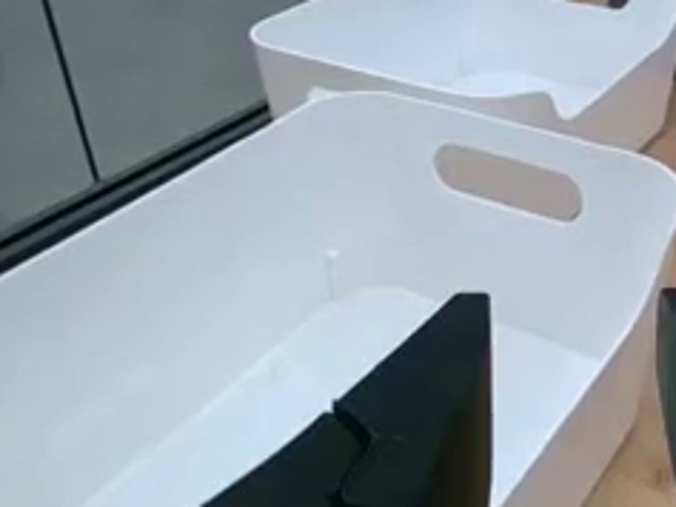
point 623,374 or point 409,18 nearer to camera Point 623,374.
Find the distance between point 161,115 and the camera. 254.4 centimeters.
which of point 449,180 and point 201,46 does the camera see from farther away Point 201,46.
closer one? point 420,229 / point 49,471 Point 49,471.
